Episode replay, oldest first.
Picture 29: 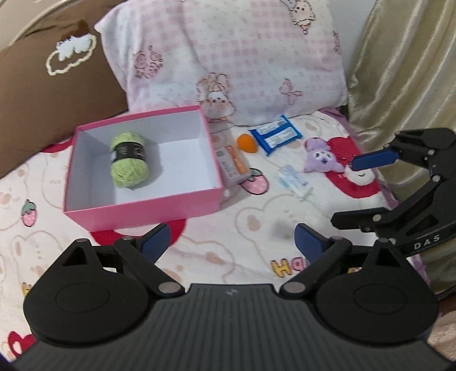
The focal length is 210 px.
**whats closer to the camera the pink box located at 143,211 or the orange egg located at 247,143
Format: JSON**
{"estimate": "pink box"}

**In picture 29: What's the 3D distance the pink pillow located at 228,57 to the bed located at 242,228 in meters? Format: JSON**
{"estimate_m": 0.395}

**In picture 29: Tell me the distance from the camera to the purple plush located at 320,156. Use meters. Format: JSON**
{"estimate_m": 0.493}

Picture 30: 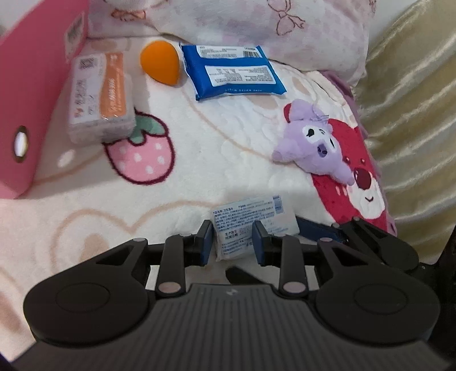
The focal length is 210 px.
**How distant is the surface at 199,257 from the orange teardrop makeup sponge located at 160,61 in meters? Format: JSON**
{"estimate_m": 0.186}

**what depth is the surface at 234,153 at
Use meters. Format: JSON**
{"estimate_m": 0.208}

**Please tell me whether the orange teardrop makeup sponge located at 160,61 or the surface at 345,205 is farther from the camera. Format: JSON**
{"estimate": "surface at 345,205"}

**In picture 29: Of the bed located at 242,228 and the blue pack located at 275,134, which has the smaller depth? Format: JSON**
{"estimate": "bed"}

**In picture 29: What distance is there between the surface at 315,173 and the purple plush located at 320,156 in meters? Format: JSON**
{"estimate_m": 0.045}

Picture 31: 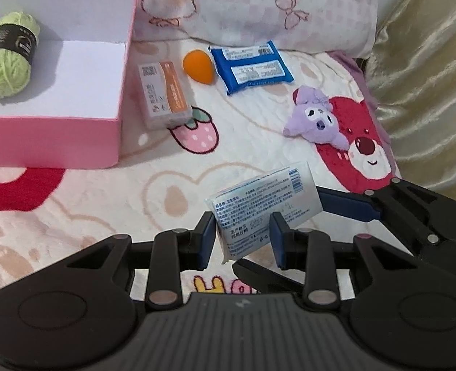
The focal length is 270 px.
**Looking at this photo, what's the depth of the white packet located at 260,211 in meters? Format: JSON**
{"estimate_m": 0.165}

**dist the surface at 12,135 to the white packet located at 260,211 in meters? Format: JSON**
{"estimate_m": 0.224}

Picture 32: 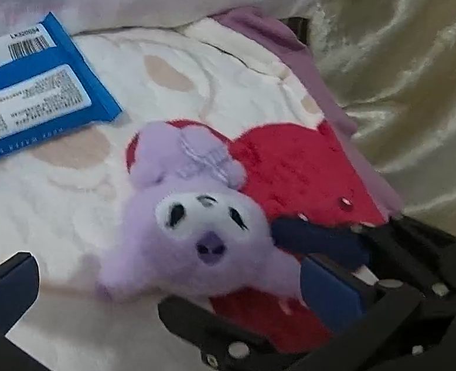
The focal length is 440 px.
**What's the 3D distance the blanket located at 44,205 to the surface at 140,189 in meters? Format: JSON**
{"estimate_m": 0.051}

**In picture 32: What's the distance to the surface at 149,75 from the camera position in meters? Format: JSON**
{"estimate_m": 0.296}

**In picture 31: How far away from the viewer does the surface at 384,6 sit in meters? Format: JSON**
{"estimate_m": 0.642}

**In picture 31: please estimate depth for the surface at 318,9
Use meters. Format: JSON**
{"estimate_m": 0.390}

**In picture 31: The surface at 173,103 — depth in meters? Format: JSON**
{"estimate_m": 0.317}

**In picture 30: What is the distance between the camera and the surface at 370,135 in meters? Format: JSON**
{"estimate_m": 0.639}

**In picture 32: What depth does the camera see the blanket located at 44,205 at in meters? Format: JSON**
{"estimate_m": 0.213}

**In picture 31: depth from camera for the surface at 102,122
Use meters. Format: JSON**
{"estimate_m": 0.198}

